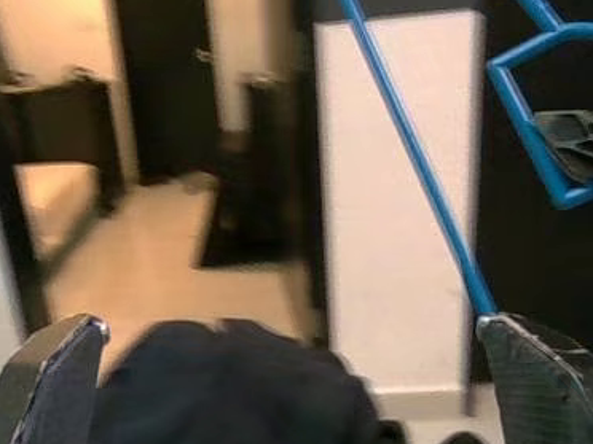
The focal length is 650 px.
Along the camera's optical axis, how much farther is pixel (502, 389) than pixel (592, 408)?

Close to 28 mm.

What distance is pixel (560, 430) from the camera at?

Looks like 86 mm.

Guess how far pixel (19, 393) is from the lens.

Depth: 79 mm.

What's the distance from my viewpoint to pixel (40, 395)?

Estimated at 79 mm.

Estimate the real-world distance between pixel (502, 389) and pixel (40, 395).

Just about 72 mm.

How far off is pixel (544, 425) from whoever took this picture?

93 mm, roughly.

